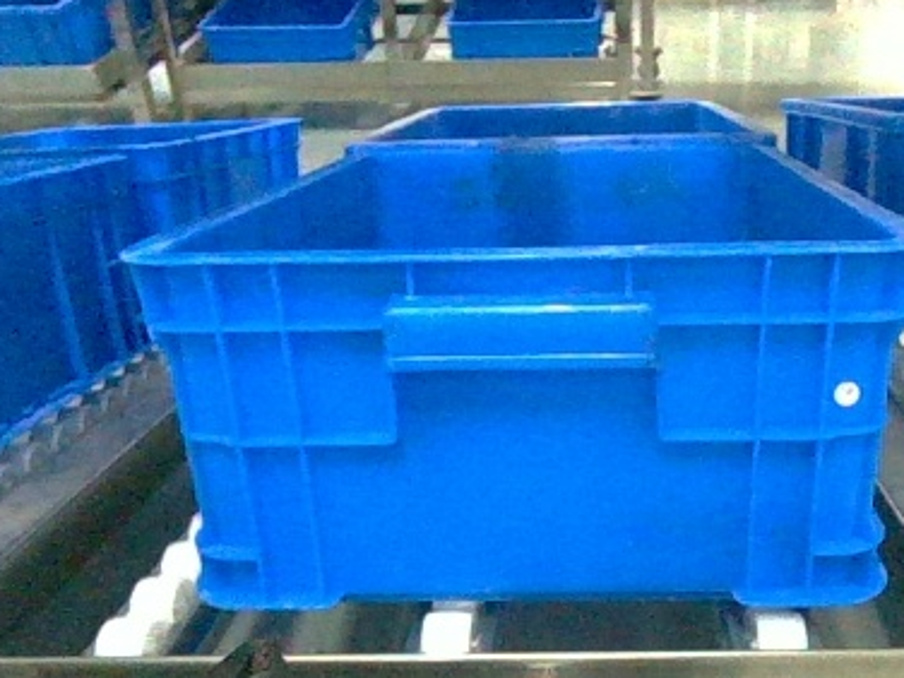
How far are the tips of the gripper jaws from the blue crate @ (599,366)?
About 10.7 in.
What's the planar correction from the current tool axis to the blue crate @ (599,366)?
Left 0.1 in, down 3.3 in.
